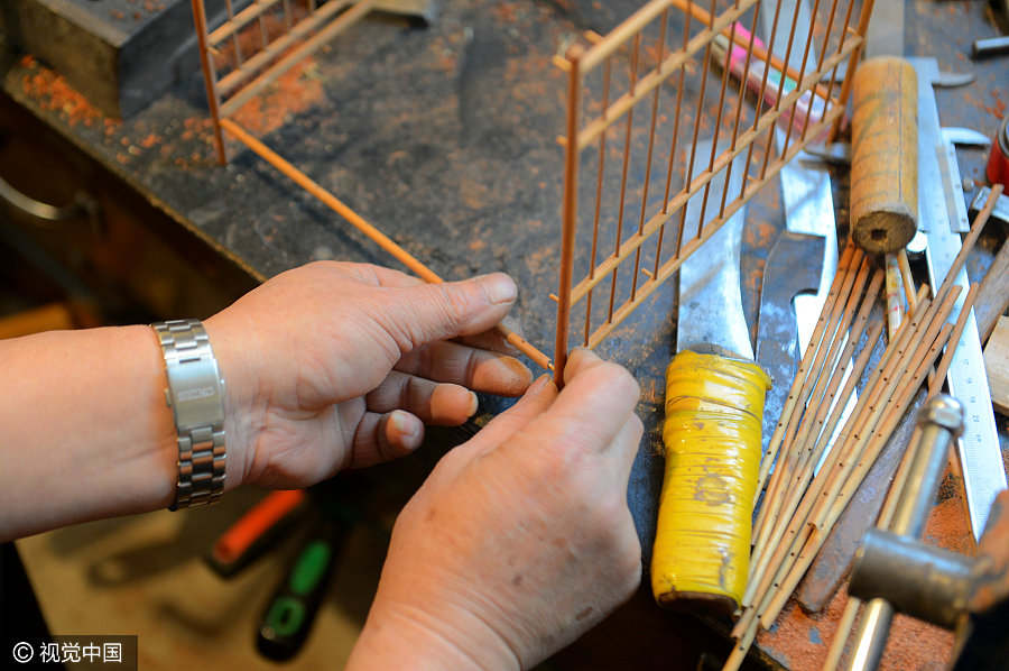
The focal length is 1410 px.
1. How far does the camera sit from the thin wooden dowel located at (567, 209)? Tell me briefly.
About 479 millimetres.
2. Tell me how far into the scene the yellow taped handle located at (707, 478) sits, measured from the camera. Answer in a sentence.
The depth is 524 millimetres.
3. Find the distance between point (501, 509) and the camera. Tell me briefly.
Roughly 490 millimetres.
